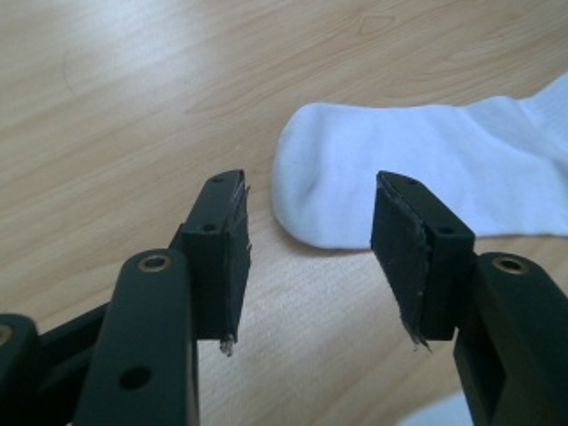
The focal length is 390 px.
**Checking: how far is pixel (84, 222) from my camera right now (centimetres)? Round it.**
18 cm, roughly.

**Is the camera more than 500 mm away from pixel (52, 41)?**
No.

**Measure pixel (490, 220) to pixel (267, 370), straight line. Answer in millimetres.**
roughly 128 mm

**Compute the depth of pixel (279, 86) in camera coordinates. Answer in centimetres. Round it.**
23 cm, roughly.

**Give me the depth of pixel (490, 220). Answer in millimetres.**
187 mm.

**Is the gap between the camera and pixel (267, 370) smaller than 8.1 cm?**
No.

